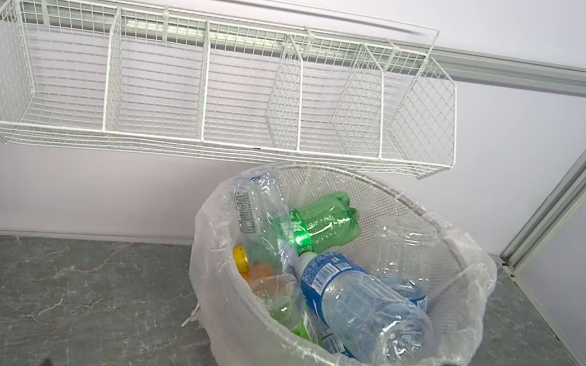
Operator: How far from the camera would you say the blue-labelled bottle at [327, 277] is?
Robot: Approximately 37.9 cm.
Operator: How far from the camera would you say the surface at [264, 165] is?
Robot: Approximately 45.9 cm.
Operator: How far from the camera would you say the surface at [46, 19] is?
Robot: Approximately 42.2 cm.
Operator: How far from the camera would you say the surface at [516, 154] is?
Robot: Approximately 79.1 cm.
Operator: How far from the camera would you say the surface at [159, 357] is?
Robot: Approximately 53.3 cm.
